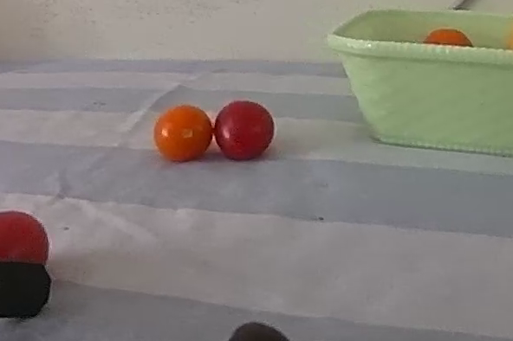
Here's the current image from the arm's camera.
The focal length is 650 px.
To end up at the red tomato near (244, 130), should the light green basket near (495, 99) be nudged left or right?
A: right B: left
B
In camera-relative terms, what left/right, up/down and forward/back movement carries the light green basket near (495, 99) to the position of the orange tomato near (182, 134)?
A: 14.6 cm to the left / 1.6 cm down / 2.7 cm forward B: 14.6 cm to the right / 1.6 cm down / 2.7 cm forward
A
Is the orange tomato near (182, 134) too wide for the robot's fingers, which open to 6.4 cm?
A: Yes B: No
B
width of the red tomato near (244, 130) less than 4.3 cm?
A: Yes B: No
A
